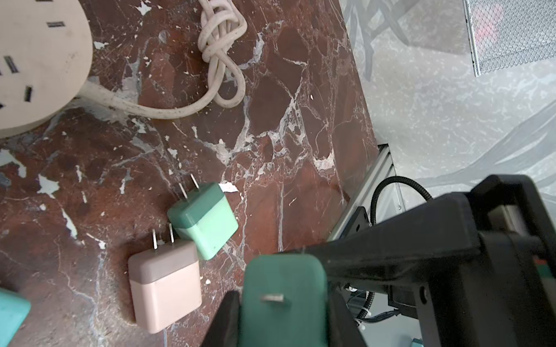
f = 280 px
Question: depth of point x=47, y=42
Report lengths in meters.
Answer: About 0.152 meters from the camera.

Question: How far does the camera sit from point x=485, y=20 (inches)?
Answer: Maybe 15.0 inches.

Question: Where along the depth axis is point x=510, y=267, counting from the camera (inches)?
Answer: Around 3.5 inches.

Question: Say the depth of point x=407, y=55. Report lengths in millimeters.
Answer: It's 534 millimeters away.

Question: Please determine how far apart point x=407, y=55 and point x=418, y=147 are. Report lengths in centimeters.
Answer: My estimate is 19.0 centimeters.

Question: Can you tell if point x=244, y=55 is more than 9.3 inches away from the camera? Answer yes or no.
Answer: Yes

